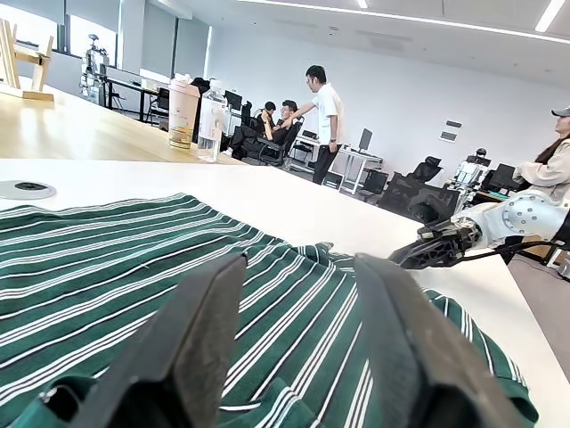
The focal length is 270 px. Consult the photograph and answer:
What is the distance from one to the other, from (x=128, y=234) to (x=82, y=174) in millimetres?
187

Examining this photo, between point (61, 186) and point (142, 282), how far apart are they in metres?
0.225

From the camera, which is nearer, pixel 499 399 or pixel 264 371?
pixel 499 399

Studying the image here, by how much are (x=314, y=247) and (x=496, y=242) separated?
27.6 centimetres

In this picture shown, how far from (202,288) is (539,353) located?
0.401 metres

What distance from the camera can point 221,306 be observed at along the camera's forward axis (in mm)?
76

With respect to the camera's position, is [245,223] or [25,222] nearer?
[25,222]

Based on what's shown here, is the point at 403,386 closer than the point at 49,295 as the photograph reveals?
Yes

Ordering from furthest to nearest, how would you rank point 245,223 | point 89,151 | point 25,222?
1. point 89,151
2. point 245,223
3. point 25,222

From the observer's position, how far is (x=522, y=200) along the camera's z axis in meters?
0.375

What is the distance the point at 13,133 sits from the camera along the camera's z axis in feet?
1.673

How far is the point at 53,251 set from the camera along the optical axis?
0.222m

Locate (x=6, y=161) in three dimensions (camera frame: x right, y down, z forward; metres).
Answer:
(-0.373, -0.094, 0.348)

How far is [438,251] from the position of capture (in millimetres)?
371

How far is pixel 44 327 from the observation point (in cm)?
15.7

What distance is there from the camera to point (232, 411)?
0.477 ft

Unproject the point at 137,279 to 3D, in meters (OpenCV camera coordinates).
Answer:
(-0.124, 0.037, 0.218)

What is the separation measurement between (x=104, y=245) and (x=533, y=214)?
20.21 inches

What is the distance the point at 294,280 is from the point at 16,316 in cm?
20.8

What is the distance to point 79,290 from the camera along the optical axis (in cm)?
19.1

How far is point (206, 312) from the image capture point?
2.59 inches

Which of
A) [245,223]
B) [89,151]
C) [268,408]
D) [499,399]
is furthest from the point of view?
[89,151]

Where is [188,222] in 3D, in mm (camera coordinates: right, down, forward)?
(-133, -14, 346)
